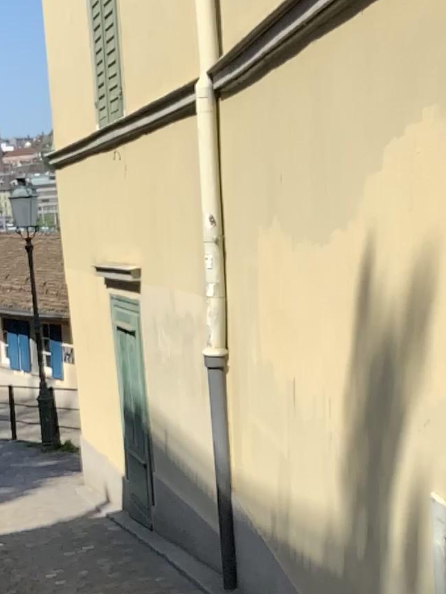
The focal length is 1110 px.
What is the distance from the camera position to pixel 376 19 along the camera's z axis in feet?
10.3

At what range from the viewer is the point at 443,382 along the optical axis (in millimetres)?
2610

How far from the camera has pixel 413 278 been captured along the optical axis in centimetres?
285

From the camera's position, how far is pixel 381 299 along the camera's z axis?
3.12m

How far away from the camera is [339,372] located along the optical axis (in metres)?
3.59

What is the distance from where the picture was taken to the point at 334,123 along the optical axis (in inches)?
143
